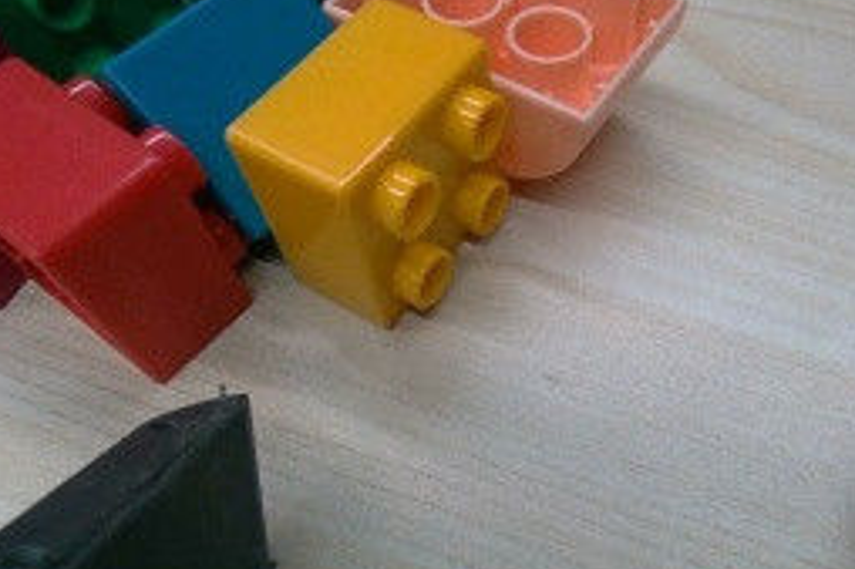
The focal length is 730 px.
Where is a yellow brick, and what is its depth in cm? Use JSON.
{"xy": [368, 159], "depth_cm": 8.8}
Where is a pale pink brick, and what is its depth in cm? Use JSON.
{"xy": [530, 55], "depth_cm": 10.8}
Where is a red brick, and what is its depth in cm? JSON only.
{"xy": [75, 210], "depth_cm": 8.5}
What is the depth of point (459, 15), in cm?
11.6
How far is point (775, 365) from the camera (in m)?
0.111
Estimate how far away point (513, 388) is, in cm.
11.0
